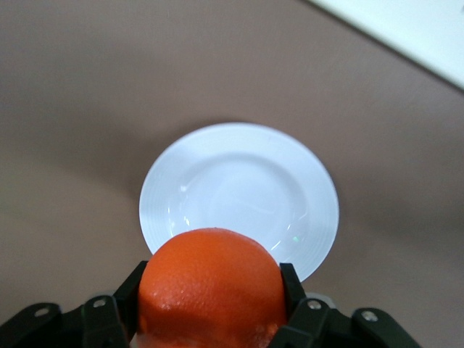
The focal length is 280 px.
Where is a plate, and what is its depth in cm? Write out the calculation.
Position in the image: (242, 177)
Opposite edges: (147, 177), (337, 213)
Size in the image = sqrt((337 - 147)**2 + (213 - 177)**2) = 193 px
Actual size ~ 21.1 cm
Depth = focal length * actual size / size in the image = 280 * 21.1 / 193 = 30.6 cm
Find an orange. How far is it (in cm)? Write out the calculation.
Position in the image: (212, 288)
Opposite edges: (139, 288), (283, 288)
Size in the image = 283 - 139 = 144 px
Actual size ~ 6.5 cm
Depth = focal length * actual size / size in the image = 280 * 6.5 / 144 = 12.6 cm
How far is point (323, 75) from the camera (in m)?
0.28
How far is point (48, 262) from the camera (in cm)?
38.0
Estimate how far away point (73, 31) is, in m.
0.28
